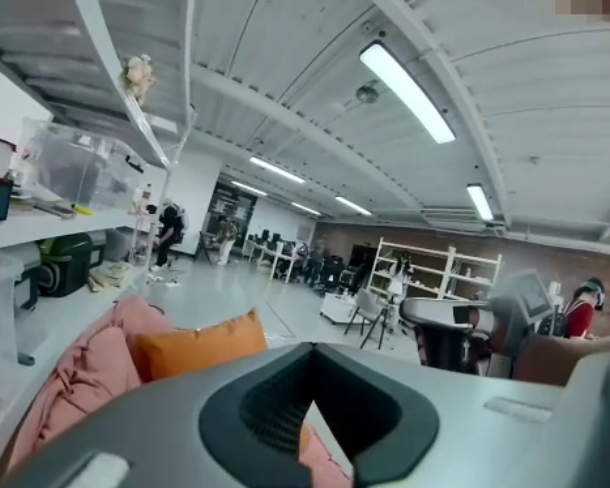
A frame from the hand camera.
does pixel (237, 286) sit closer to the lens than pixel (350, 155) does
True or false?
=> false
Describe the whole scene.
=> This is a large indoor workspace with a white corrugated ceiling, a pale floor and several people in the background. White shelves with plastic boxes and other items stand on the left, near pink fabric and an orange cushion. Farther back there are desks, chairs and an open shelving unit in front of a brownish wall.
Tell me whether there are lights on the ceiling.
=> Yes, several long bright lights are mounted on the ceiling.
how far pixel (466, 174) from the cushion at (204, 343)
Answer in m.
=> 3.59 metres
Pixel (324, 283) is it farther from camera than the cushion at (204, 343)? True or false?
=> true
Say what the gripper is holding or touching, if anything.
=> The gripper doesn't appear to be holding anything.
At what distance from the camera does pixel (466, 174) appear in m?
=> 2.39 metres
